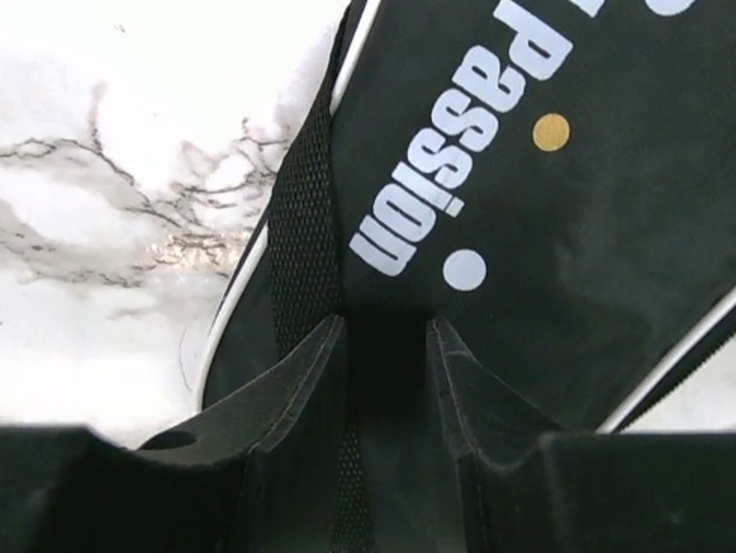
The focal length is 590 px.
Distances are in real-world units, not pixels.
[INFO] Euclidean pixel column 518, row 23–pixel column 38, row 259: 14.9 cm
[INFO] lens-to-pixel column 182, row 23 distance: 15.5 cm
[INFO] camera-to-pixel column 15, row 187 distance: 17.1 cm
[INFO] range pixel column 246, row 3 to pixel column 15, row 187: 8.3 cm
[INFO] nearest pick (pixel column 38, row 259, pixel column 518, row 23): pixel column 518, row 23
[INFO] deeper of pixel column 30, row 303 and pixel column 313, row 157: pixel column 30, row 303
